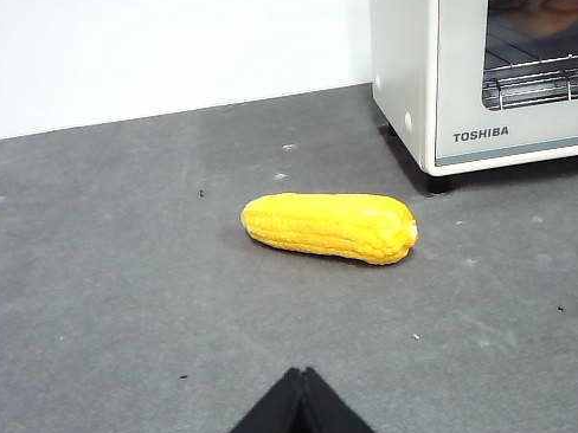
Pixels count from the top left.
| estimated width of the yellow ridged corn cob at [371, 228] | 0.040 m |
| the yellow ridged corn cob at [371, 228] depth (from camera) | 0.342 m |
